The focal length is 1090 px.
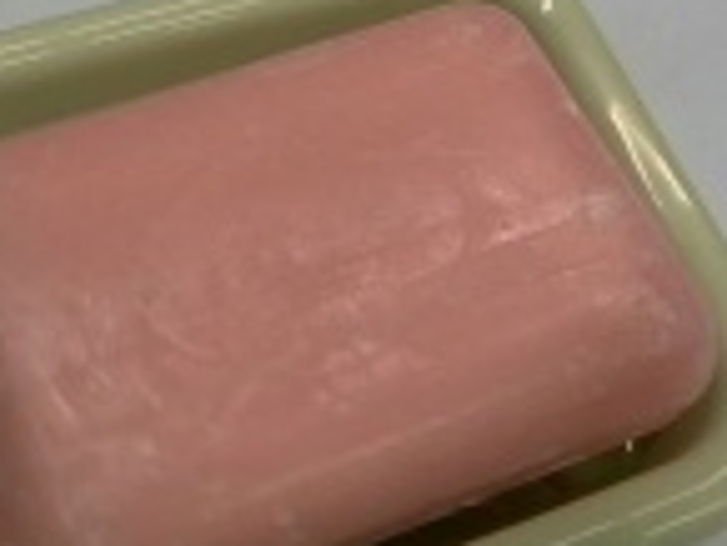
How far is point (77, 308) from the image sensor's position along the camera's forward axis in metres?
0.106

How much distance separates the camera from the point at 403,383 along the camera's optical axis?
0.109 meters

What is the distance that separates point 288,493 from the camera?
0.106 metres

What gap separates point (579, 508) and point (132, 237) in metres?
0.055

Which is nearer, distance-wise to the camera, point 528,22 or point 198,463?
point 198,463

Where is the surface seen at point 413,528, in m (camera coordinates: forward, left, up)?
(0.116, -0.005, -0.026)

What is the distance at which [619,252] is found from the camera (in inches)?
4.67

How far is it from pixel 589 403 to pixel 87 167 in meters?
0.057

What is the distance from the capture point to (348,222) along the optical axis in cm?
11.5

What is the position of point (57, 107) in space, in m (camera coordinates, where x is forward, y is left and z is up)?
(0.137, 0.040, 0.021)

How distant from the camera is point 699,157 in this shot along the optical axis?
0.589 feet

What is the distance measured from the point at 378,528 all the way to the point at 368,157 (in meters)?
0.039

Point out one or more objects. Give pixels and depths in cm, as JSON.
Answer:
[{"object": "pink soap bar", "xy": [303, 298], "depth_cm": 11.1}]

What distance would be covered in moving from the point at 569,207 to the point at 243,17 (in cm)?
5.0

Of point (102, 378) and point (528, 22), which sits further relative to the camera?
point (528, 22)

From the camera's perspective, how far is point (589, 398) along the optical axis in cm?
11.5

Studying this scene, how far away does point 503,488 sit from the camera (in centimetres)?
11.7
